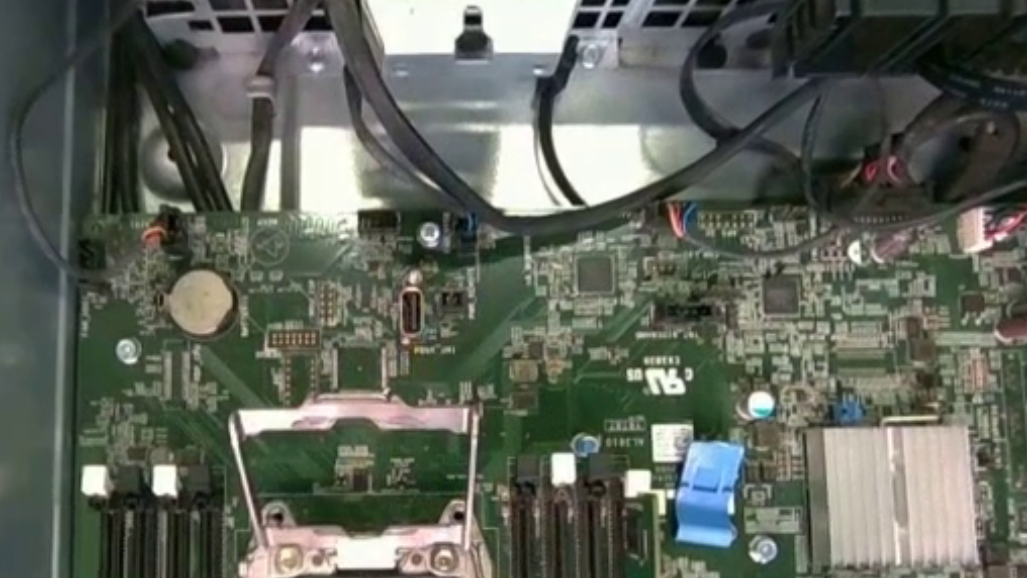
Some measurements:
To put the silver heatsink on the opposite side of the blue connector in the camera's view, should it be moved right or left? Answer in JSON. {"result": "left"}
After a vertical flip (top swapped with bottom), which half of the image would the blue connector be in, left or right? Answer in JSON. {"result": "right"}
